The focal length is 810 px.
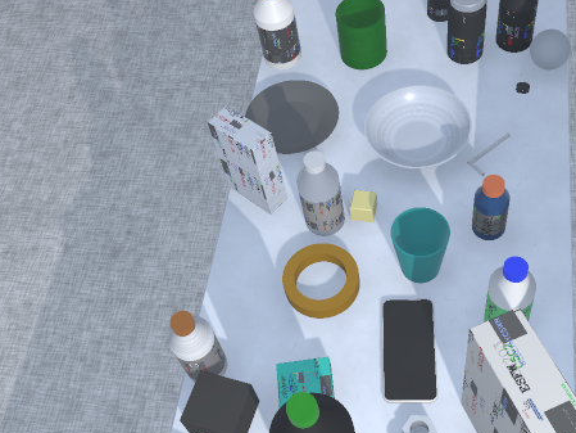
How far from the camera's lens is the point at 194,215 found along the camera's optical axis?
2184 mm

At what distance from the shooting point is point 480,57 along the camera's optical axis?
1364 millimetres

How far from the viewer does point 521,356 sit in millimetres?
835

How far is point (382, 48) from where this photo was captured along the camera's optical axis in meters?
1.376

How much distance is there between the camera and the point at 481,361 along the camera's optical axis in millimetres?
864

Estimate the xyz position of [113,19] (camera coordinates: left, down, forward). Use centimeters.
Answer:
(56.7, -63.8, 265.5)

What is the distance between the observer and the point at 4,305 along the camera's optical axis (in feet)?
6.933

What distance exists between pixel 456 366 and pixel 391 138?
40.1 cm

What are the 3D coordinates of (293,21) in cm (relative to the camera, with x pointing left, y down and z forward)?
(-0.9, -32.6, 135.5)

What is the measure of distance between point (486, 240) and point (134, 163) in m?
1.360

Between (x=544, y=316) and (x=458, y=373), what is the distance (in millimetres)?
146

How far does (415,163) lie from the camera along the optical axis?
1262 mm

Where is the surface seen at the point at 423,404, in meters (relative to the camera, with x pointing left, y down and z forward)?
(-0.180, 0.248, 1.058)

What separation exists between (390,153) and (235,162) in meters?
0.254

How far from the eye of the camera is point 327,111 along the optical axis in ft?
4.398

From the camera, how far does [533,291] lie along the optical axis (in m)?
1.002
